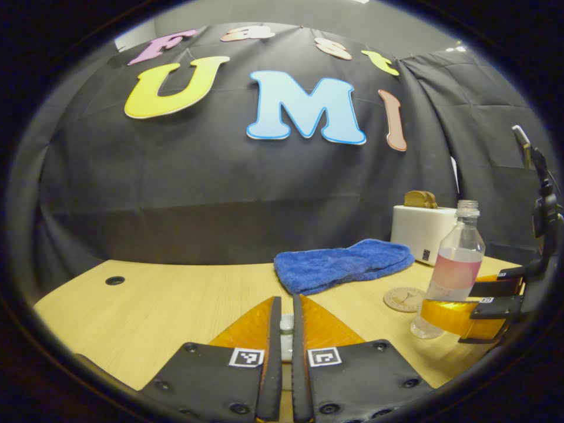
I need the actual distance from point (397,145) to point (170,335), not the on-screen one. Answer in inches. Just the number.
34.9
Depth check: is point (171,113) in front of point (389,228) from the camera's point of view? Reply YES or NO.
YES
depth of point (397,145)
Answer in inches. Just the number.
23.2
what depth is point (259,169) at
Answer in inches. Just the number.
19.3
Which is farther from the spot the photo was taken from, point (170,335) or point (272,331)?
point (170,335)
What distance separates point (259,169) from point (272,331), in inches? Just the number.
18.0
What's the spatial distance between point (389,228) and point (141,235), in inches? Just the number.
32.2
